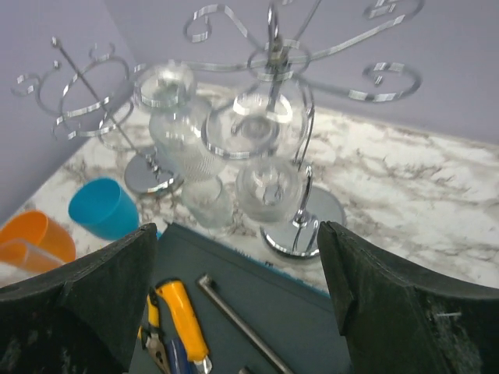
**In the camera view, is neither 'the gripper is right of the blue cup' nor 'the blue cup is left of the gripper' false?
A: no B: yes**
B

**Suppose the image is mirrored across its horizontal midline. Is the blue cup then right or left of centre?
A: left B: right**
A

